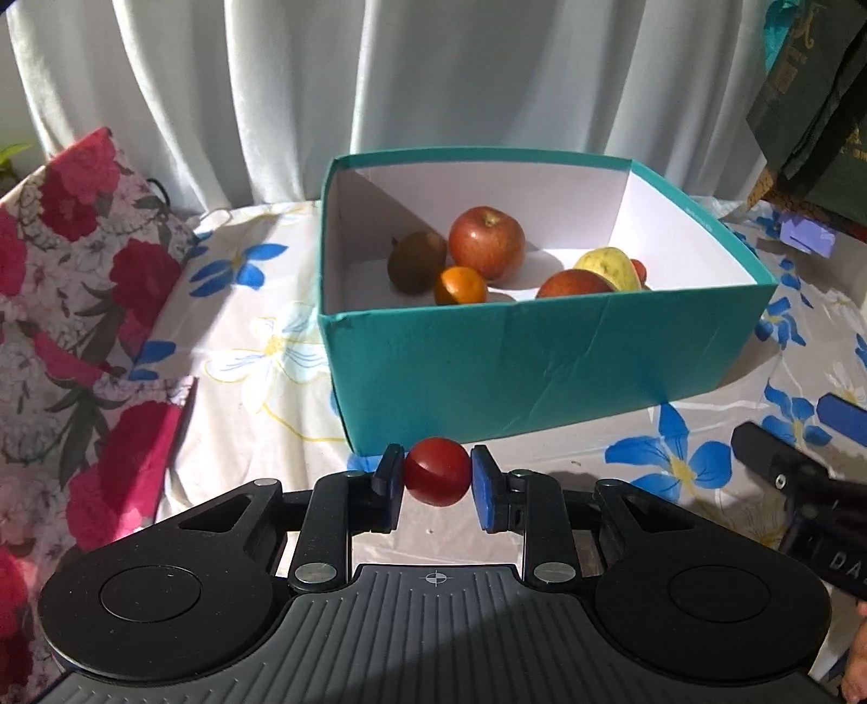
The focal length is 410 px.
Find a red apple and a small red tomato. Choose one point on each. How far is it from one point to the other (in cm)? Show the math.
Red apple: pixel (486, 240), depth ≈ 30.9 cm
Small red tomato: pixel (438, 470), depth ≈ 12.7 cm
Offset in the image plane ≈ 13.5 cm
Depth offset = 30.9 − 12.7 = 18.2 cm
Total distance = √(offset in the image plane² + depth offset²) = √(13.5² + 18.2²) = 22.7 cm
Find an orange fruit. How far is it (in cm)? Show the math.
Location: (459, 284)
Edges: (434, 286), (486, 283)
Span in pixels = √((486 − 434)² + (286 − 283)²) = 52 px
Actual span ≈ 3.8 cm
Depth = focal length × actual span ÷ span in pixels = 410 × 3.8 ÷ 52 = 30.0 cm
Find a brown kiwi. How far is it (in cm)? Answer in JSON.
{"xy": [416, 260], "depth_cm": 32.2}
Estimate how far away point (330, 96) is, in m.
0.372
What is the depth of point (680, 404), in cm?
26.3
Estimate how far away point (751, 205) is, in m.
0.384
